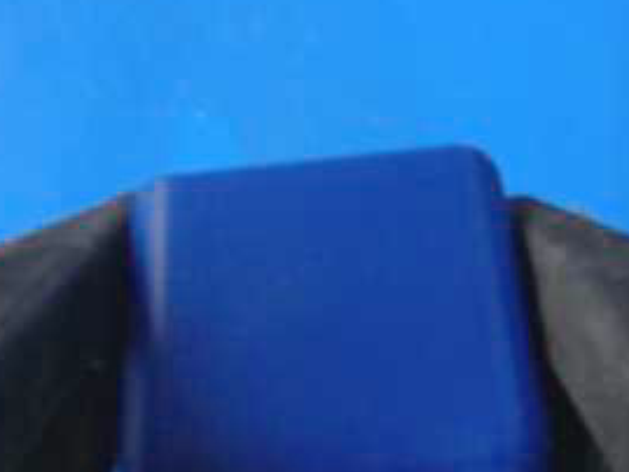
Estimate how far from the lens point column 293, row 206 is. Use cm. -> 14.7 centimetres.
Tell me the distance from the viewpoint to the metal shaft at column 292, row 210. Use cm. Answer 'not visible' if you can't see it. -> not visible
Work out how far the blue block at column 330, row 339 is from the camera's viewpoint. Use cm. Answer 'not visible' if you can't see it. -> 13.7 centimetres.
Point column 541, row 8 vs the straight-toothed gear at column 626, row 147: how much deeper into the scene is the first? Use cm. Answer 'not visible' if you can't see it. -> not visible
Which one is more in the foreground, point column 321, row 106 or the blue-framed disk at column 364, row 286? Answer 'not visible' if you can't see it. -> not visible
